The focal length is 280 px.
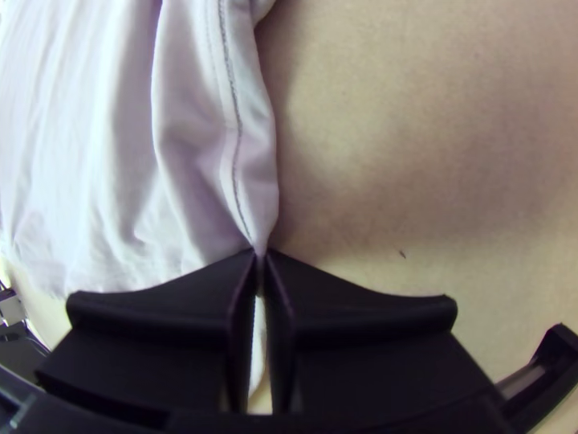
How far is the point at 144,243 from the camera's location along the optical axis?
0.437 ft

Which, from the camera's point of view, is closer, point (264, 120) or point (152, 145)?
point (264, 120)

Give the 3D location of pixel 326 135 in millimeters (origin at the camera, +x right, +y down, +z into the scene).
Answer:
(14, -30, 99)

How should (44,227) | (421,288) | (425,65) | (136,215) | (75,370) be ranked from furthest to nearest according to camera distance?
(44,227) → (136,215) → (421,288) → (425,65) → (75,370)

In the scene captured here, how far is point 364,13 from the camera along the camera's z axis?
8.1 cm

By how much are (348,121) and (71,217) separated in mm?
201

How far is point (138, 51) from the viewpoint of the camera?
0.106 m

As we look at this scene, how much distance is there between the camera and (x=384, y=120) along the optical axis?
3.59 inches

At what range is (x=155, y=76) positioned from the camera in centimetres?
9.7

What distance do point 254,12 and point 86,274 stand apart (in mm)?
202

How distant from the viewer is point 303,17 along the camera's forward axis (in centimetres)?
8.8

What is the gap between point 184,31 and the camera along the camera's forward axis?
0.093m

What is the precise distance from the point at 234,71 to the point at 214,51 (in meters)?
0.014

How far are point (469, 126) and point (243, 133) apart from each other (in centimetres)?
8.6

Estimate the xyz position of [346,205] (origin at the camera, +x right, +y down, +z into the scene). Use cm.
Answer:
(2.2, -0.4, 10.4)

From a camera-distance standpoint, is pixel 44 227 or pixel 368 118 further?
pixel 44 227

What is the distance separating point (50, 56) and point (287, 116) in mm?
220

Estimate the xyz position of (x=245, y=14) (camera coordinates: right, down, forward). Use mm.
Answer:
(-15, -79, 85)

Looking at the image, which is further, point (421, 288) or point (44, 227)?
point (44, 227)

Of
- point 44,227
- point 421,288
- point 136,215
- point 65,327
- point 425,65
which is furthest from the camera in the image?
point 65,327

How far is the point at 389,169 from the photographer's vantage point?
95 mm

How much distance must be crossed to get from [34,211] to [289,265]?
0.888 feet

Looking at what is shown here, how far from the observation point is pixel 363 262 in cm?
10.7
